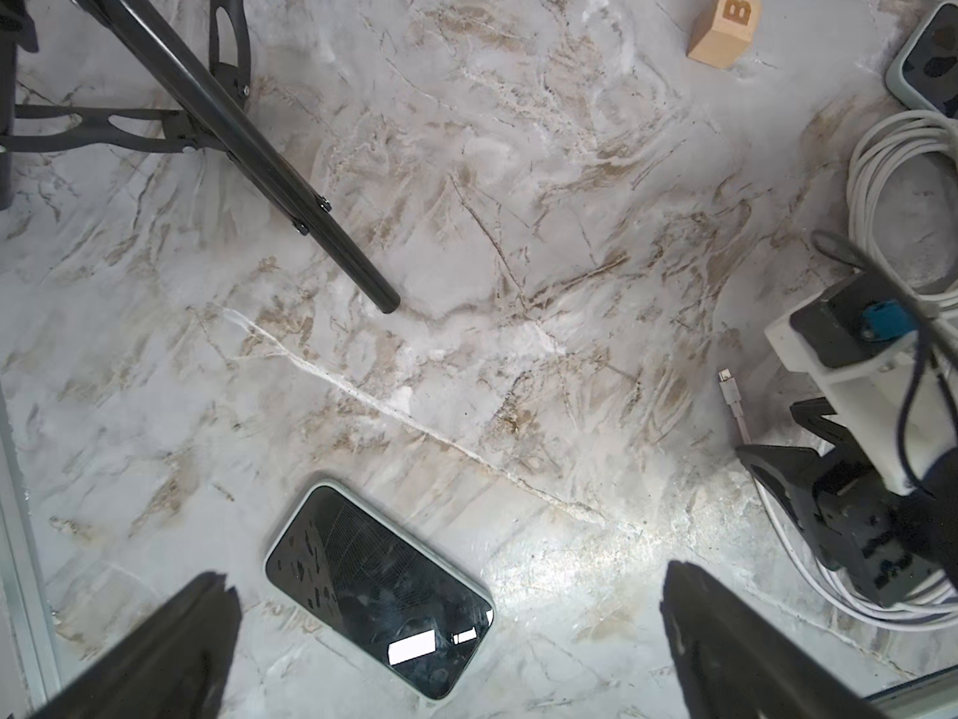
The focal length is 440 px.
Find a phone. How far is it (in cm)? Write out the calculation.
Location: (367, 579)
Opposite edges: (288, 522), (473, 656)
Span in pixels = √((473 − 288)² + (656 − 522)²) = 228 px
True span ≈ 14.8 cm
Distance from the camera = focal length × true span / span in pixels = 440 × 14.8 / 228 = 28.6 cm
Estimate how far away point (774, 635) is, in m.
0.07
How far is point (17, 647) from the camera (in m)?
0.29
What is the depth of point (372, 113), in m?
0.31
